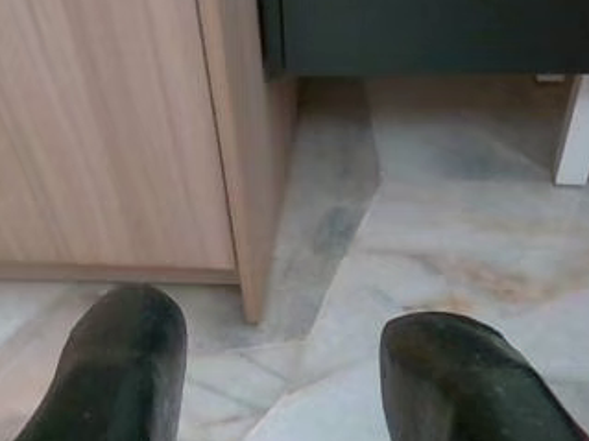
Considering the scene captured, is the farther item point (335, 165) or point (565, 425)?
point (335, 165)

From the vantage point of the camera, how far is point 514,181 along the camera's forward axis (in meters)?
1.00

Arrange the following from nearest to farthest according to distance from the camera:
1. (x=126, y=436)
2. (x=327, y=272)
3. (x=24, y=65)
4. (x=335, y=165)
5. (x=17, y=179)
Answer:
(x=126, y=436)
(x=24, y=65)
(x=17, y=179)
(x=327, y=272)
(x=335, y=165)

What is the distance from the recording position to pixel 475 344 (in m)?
0.08

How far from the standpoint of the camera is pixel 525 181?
3.294ft

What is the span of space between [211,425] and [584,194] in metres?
0.56

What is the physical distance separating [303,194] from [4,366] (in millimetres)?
434

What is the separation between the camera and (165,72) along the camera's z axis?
63.4 centimetres

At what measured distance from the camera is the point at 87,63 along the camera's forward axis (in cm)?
63.6

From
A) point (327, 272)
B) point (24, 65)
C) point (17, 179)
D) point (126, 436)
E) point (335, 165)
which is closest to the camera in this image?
point (126, 436)

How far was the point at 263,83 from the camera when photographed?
80.2cm

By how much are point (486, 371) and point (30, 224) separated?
757 millimetres

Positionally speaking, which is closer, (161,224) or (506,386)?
(506,386)

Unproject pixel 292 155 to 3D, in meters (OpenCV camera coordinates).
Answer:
(-0.005, -0.086, 1.045)

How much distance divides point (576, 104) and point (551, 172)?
128mm

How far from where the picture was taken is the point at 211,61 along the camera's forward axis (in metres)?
0.63

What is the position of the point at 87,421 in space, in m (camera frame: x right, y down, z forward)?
(-0.018, 0.018, 0.064)

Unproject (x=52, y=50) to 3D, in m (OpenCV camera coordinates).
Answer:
(-0.203, -0.141, 0.629)

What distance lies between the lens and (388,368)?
0.10 m

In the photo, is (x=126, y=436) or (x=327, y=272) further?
(x=327, y=272)

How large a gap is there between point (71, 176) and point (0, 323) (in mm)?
249

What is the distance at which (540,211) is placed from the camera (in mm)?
964

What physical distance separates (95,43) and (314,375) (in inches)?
15.75
